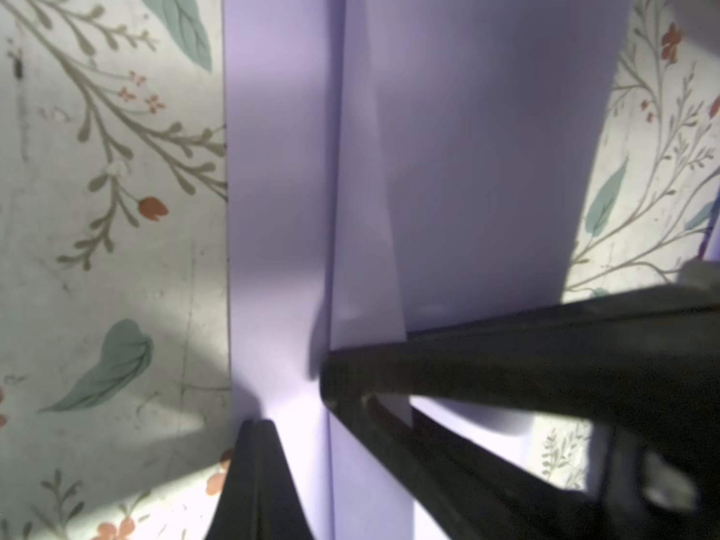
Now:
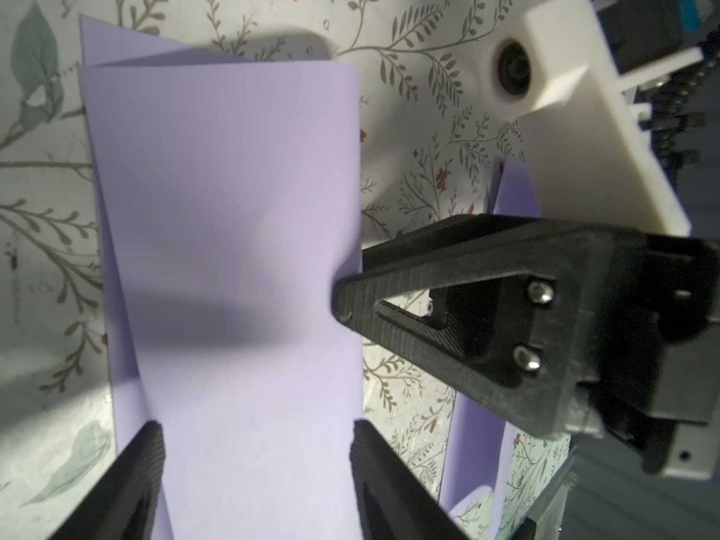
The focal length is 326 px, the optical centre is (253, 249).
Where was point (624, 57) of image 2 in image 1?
out of view
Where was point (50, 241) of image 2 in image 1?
[66, 46]
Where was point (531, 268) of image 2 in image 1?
moved
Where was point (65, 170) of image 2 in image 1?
out of view
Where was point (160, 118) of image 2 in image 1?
out of view
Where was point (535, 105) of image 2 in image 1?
moved
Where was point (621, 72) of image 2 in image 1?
out of view
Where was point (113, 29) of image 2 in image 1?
out of view
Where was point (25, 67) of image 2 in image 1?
out of view
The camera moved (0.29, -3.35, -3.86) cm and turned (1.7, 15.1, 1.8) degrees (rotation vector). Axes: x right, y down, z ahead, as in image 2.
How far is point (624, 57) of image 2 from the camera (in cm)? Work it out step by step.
Same point in image 1: out of view, so can't triangulate
Depth ≈ 9.1 cm
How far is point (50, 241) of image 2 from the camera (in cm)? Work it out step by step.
Same point in image 1: (66, 46)
Lens distortion: small, but non-square pixels can throw off triangulation
Depth ≈ 9.4 cm
